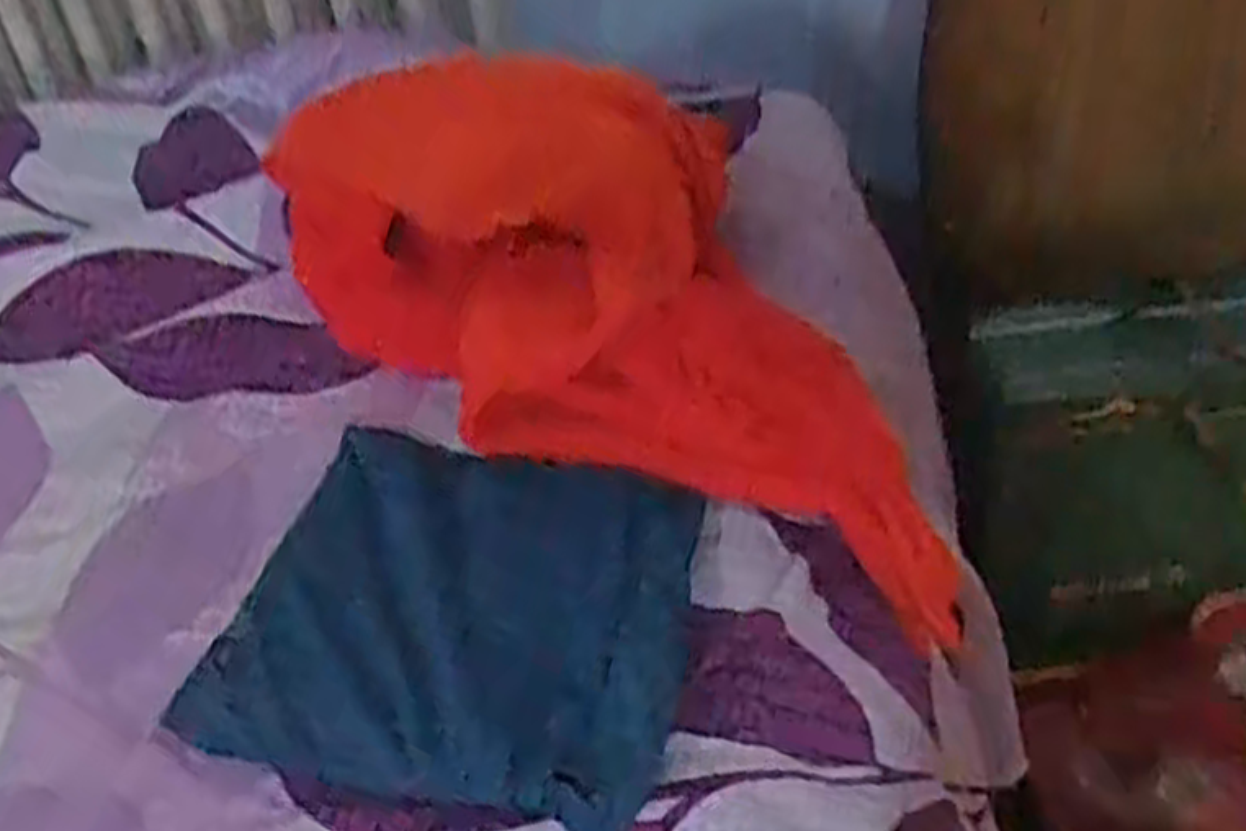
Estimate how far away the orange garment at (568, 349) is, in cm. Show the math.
Opposite edges: (290, 119), (959, 641)
Real span ≈ 41.1 cm
Span in pixels = √((959 - 290)² + (641 - 119)²) = 849 px
Focal length ≈ 1310 px
Distance = focal length · real span / span in pixels = 1310 · 41.1 / 849 = 63.4 cm
